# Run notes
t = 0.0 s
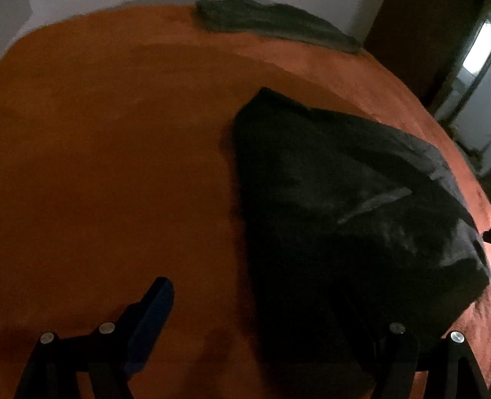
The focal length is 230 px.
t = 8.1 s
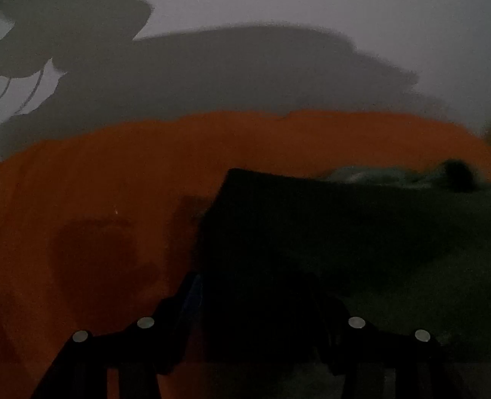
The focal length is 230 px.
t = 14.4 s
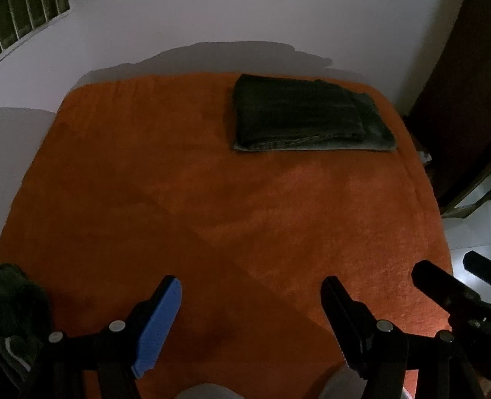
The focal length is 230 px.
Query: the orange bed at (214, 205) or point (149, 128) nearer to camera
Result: orange bed at (214, 205)
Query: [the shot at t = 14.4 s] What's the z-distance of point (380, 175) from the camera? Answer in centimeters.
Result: 58.8
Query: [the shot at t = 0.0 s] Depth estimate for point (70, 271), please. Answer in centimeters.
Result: 11.8
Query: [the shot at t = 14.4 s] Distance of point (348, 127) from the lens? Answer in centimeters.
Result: 58.8
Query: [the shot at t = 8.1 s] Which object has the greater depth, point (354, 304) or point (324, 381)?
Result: point (354, 304)
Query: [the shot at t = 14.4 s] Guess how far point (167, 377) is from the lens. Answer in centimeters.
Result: 32.3
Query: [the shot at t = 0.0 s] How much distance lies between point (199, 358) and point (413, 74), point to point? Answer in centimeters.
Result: 144.1
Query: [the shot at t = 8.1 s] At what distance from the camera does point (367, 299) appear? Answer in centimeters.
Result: 11.4
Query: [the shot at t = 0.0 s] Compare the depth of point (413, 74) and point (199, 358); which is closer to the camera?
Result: point (199, 358)
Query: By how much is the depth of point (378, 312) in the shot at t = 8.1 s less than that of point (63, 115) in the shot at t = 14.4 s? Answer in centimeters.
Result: 56.3
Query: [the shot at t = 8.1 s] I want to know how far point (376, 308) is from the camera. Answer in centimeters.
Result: 10.9
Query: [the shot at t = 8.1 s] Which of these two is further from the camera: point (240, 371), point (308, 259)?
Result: point (308, 259)
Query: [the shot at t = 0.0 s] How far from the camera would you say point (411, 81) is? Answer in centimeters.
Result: 92.3
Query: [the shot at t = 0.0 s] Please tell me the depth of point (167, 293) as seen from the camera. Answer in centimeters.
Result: 10.3
